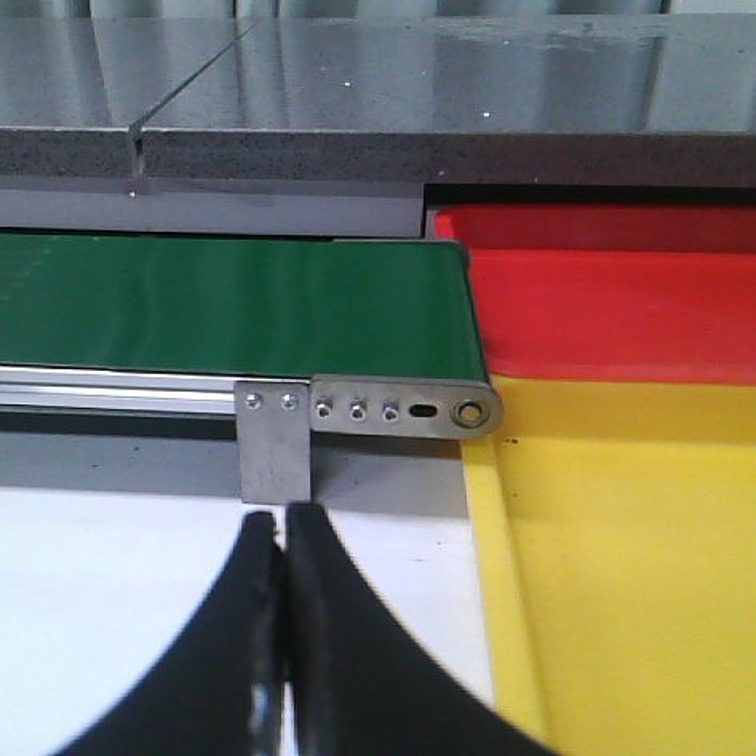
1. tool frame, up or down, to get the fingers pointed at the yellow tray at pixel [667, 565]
down
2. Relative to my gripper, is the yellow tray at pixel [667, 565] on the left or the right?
right
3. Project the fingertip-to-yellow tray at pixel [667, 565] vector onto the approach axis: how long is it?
~18.1 cm
